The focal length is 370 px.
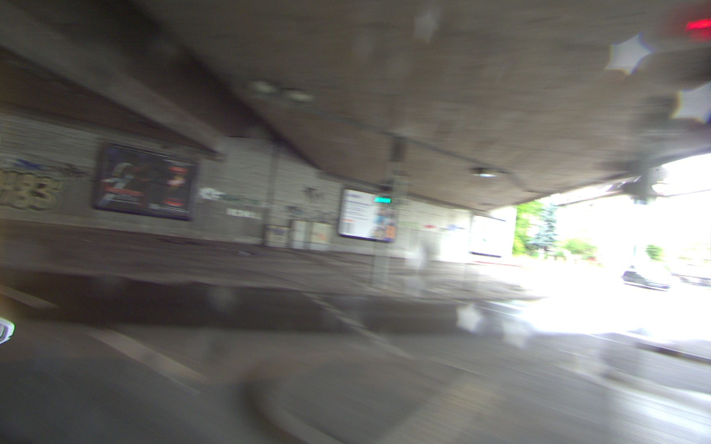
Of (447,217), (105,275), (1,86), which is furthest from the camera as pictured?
(447,217)

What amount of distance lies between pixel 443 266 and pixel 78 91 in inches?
665

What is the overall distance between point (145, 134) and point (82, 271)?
32.9 feet

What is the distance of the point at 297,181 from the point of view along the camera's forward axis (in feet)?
64.4

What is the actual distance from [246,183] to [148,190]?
14.2ft

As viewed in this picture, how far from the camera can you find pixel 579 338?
6907mm

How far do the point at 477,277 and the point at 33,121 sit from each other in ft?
61.6

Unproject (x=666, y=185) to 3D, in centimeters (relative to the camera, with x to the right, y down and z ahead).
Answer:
(397, -58, 470)

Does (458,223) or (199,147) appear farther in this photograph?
(458,223)

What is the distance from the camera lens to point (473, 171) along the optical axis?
45.4 ft

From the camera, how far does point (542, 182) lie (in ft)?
45.4

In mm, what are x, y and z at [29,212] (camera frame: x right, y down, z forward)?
(-12874, -743, 14368)

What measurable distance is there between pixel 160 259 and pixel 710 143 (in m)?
10.3

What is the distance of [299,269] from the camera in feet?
37.5

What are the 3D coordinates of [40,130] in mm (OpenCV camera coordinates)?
(-12485, -3876, 14430)

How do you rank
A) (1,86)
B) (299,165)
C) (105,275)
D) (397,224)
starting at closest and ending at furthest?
(105,275), (1,86), (299,165), (397,224)

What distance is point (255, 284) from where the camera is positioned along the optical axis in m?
8.17

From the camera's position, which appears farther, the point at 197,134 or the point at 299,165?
the point at 299,165

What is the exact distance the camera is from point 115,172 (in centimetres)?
1561

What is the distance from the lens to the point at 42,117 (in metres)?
14.4

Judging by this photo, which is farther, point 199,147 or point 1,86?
point 199,147

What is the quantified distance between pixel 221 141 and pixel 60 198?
22.4ft

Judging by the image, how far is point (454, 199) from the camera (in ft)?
74.3
